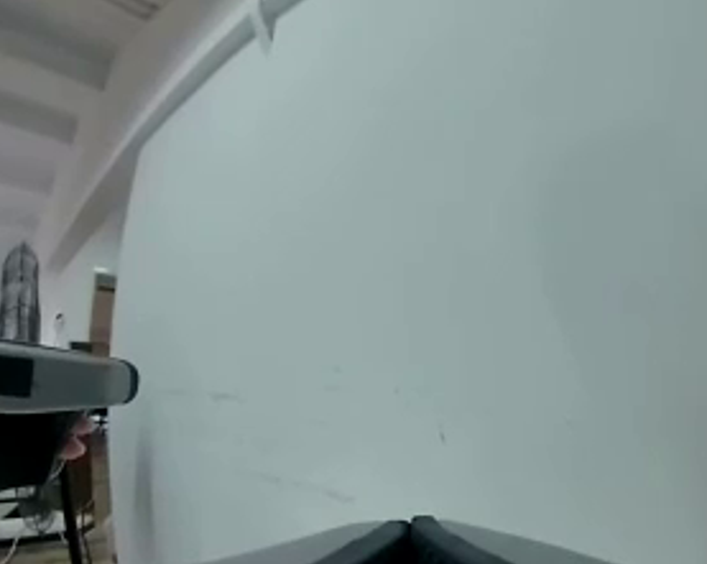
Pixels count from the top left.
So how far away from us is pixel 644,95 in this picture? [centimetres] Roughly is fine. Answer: approximately 38 centimetres
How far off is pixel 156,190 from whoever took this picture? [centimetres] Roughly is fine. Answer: approximately 151 centimetres
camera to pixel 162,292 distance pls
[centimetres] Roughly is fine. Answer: approximately 125 centimetres
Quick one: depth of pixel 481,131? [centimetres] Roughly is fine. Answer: approximately 53 centimetres
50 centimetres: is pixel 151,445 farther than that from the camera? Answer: yes
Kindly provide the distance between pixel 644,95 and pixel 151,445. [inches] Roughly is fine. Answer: approximately 58 inches
